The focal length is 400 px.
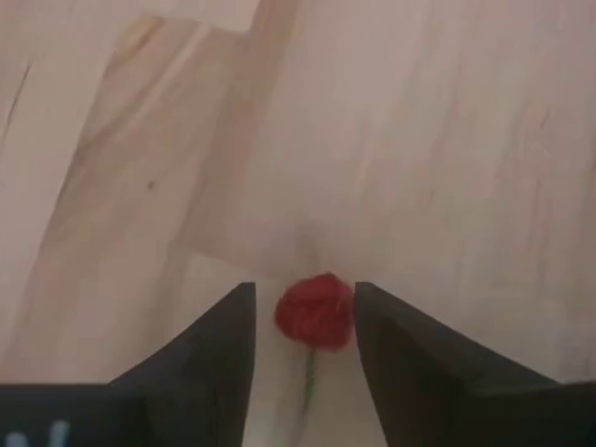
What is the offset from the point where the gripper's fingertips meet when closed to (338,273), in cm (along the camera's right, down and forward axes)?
(0.9, -0.3, 2.0)

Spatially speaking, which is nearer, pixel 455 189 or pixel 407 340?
pixel 407 340

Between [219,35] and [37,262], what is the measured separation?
101mm

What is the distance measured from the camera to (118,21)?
145 mm

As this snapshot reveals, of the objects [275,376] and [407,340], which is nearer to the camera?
[407,340]

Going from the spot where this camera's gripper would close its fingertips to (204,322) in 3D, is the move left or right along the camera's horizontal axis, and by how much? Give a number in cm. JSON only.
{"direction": "left", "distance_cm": 2.2}

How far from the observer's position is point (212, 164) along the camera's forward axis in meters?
0.136

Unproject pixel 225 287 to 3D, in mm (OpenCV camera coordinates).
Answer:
(-24, 21, 130)

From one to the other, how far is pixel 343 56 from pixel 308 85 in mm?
16

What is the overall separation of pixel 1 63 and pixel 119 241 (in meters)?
0.083

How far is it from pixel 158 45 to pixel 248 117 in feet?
0.144

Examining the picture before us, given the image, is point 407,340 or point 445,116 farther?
point 445,116

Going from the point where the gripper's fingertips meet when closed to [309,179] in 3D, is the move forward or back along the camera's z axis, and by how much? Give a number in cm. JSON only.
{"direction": "forward", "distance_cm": 2.5}

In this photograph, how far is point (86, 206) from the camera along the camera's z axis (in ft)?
0.442

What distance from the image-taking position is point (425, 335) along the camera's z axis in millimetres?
76

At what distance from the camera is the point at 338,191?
0.438 ft

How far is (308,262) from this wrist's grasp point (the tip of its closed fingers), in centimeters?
2.2

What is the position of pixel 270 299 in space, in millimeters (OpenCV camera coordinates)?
(-9, 24, 129)

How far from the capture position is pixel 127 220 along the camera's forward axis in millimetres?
134

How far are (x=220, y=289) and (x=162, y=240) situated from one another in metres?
0.026

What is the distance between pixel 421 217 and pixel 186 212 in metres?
0.076

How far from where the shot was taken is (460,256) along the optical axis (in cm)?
13.0

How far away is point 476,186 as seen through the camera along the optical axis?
0.436ft

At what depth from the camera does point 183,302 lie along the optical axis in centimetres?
12.9

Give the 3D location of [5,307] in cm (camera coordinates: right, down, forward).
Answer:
(-9.9, 2.8, 13.0)
